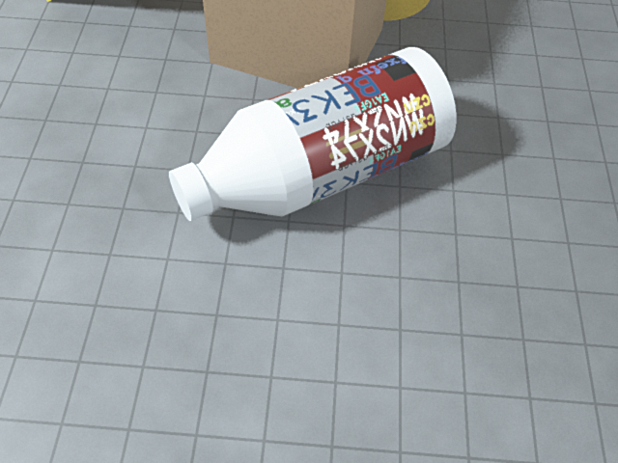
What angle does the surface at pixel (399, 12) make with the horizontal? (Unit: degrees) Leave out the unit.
90
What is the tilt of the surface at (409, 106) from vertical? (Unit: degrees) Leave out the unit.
50
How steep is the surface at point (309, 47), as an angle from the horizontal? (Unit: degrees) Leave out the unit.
90
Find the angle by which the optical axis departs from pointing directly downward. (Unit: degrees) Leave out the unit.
35
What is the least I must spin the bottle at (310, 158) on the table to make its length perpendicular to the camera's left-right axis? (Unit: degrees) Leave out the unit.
58
